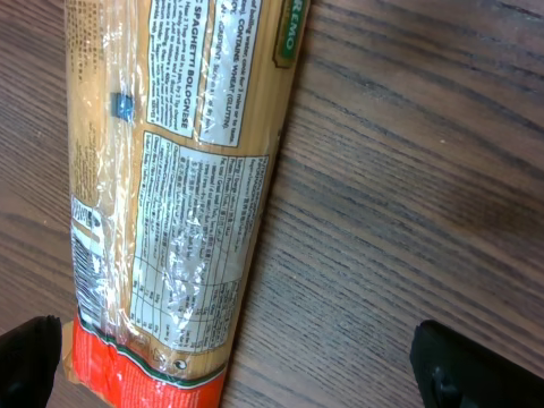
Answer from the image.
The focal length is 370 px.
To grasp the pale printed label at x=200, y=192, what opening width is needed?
4.1 centimeters

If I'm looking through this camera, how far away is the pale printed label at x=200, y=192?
11.6 centimeters

